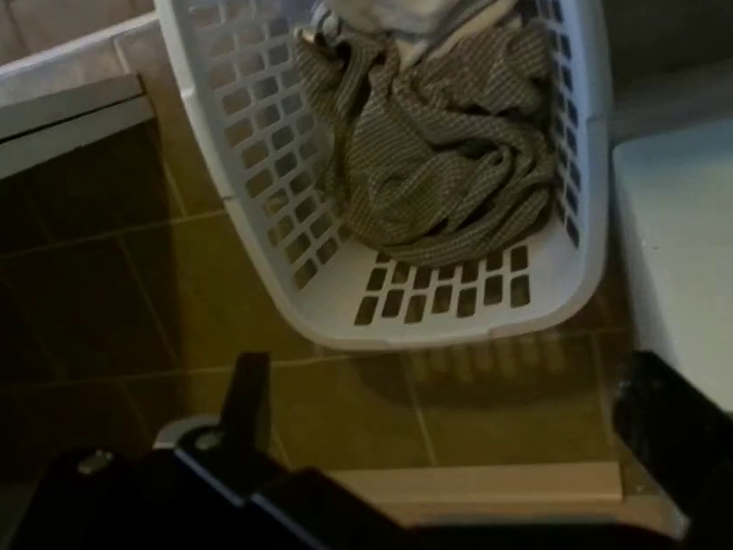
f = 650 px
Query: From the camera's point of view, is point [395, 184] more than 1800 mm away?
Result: nope
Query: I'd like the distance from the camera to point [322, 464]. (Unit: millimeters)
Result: 1287 mm
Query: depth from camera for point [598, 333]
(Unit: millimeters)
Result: 1012 mm
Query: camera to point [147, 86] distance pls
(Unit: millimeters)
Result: 990 mm
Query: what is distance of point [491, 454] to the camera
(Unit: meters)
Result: 1.167 m
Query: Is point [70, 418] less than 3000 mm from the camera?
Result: yep
